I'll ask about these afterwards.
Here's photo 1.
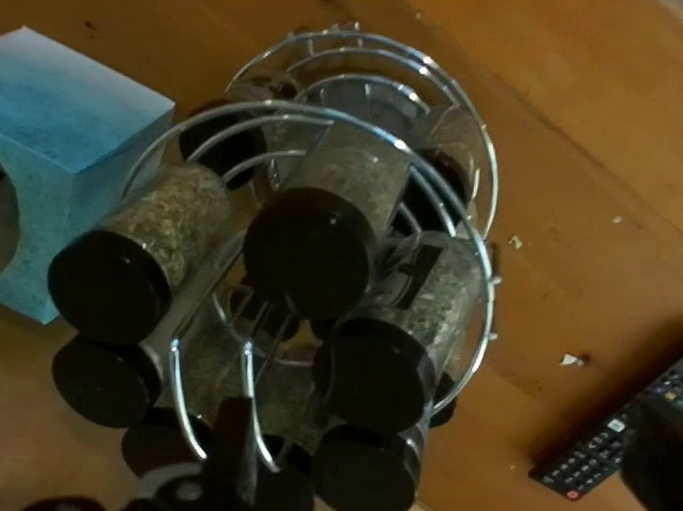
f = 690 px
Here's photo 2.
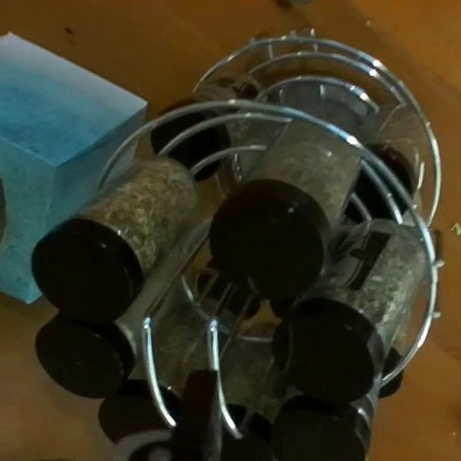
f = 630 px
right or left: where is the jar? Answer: left
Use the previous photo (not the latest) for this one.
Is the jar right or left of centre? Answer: left
